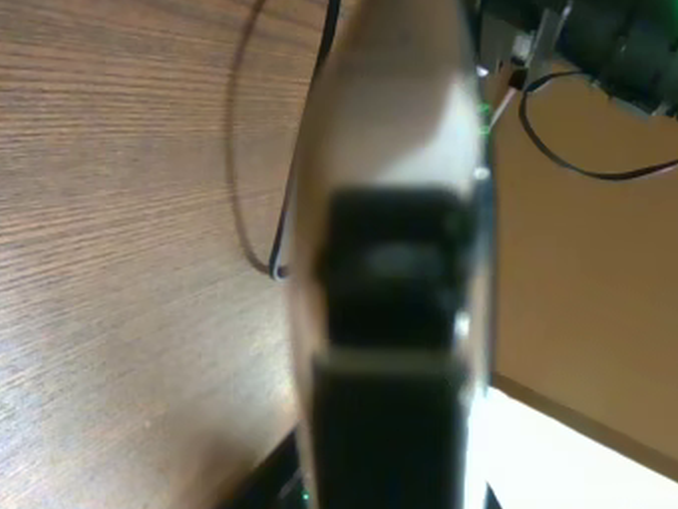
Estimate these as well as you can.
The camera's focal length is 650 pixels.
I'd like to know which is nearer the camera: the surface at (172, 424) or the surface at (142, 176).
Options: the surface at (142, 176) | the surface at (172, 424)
the surface at (142, 176)

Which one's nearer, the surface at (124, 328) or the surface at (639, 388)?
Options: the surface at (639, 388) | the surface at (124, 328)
the surface at (124, 328)

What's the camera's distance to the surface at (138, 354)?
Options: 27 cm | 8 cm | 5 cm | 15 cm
27 cm

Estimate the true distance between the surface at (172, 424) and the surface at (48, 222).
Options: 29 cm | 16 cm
16 cm

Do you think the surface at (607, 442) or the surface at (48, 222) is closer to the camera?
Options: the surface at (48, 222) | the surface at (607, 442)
the surface at (48, 222)

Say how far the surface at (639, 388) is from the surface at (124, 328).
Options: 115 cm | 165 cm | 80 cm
80 cm

